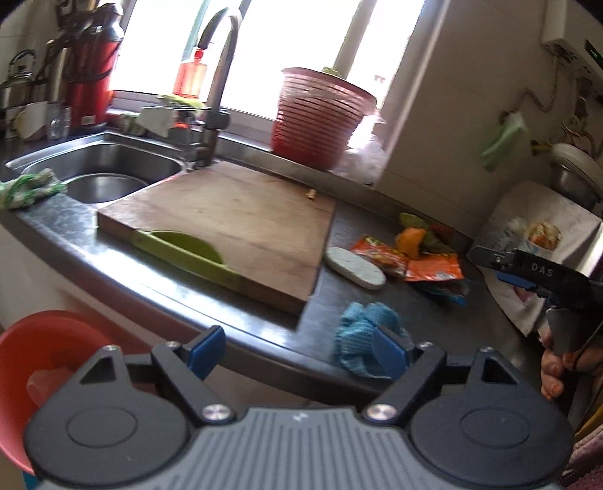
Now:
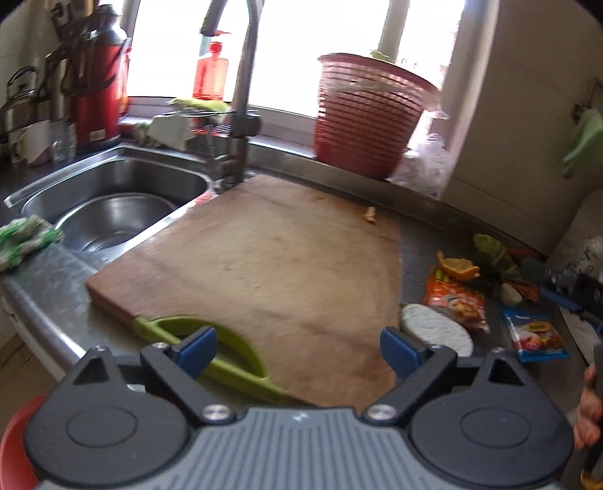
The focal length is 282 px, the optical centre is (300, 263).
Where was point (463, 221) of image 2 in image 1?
[394, 206]
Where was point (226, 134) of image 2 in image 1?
[201, 127]
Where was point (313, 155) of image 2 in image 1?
[269, 149]
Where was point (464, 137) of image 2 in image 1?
[397, 137]
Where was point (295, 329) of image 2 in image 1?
[245, 245]
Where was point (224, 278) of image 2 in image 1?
[198, 216]
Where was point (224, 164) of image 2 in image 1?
[198, 150]
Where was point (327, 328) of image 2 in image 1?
[268, 247]
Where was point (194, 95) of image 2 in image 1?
[175, 93]
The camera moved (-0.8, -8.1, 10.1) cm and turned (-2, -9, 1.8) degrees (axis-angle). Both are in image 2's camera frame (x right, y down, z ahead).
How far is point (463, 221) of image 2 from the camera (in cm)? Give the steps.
In image 1: (394, 206)
Lens distortion: too large to triangulate
Depth ≈ 49.4 cm
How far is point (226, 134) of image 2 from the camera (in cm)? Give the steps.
In image 1: (201, 127)
Lens distortion: too large to triangulate
Depth ≈ 44.2 cm
